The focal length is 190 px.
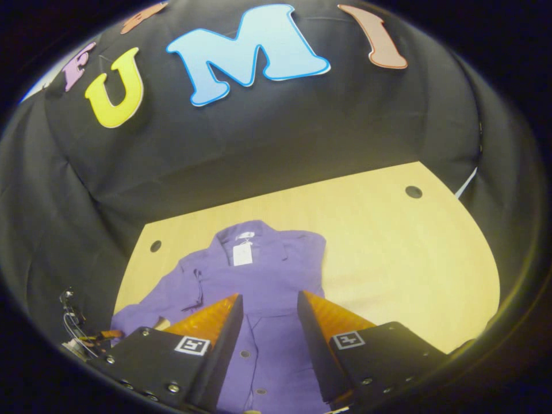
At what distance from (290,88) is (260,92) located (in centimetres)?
7.7

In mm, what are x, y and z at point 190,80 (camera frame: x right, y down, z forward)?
(-211, -373, 331)

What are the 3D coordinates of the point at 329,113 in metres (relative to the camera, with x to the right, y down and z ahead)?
(0.150, -0.287, 0.429)

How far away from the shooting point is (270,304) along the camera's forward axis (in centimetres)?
30.8

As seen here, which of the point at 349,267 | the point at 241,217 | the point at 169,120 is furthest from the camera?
the point at 241,217

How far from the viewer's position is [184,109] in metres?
0.395

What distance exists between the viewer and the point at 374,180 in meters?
0.546

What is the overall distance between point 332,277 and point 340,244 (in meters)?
0.096

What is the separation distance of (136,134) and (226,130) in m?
0.311

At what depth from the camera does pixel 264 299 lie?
31.9 cm

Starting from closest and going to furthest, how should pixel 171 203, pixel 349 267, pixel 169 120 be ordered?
pixel 349 267, pixel 169 120, pixel 171 203

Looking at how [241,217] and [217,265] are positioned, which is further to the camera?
[241,217]

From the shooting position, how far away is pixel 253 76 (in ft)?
1.106

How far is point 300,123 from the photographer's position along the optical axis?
1.482ft

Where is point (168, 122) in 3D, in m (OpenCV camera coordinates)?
(-0.305, -0.283, 0.416)

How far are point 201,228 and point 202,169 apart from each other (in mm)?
224

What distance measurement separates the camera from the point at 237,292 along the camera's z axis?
1.130ft

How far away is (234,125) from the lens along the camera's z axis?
0.444 m

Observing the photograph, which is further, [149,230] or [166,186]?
[149,230]

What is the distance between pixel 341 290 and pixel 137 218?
36.05 inches

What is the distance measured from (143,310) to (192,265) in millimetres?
220

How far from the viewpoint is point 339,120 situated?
0.445 meters

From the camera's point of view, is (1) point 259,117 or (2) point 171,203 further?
(2) point 171,203
